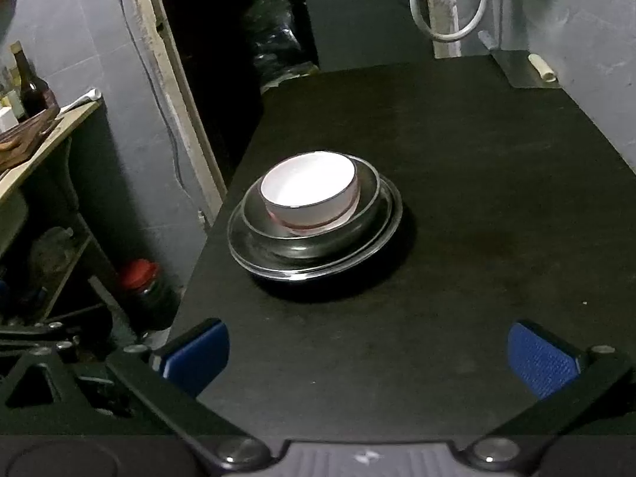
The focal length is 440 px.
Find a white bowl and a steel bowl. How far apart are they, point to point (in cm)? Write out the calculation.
White bowl: pixel (309, 189), depth ≈ 37.2 cm
Steel bowl: pixel (273, 237), depth ≈ 35.4 cm
Offset in the image plane ≈ 4.9 cm
Depth offset = 37.2 - 35.4 = 1.8 cm
Distance = √(offset in the image plane² + depth offset²) = √(4.9² + 1.8²) = 5.2 cm
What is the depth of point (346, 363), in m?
0.31
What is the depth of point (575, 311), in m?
0.32
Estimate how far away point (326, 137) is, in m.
0.60
